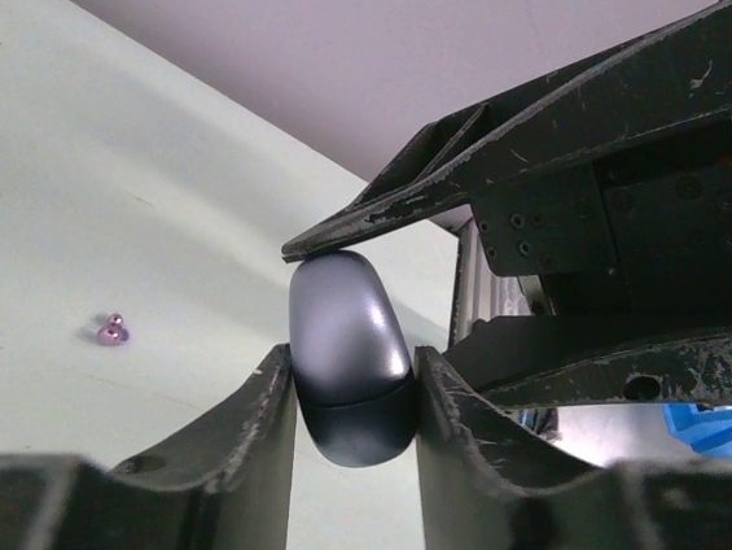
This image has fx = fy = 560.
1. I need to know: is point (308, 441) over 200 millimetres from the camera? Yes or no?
Yes
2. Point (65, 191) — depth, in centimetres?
It's about 53.8 centimetres away.
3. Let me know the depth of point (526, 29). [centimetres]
It's about 69.8 centimetres away.
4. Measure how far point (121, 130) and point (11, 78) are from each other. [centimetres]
The distance is about 11.6 centimetres.
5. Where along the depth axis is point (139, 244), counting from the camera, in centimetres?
Approximately 54.6 centimetres.
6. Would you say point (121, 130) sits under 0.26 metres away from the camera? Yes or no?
No
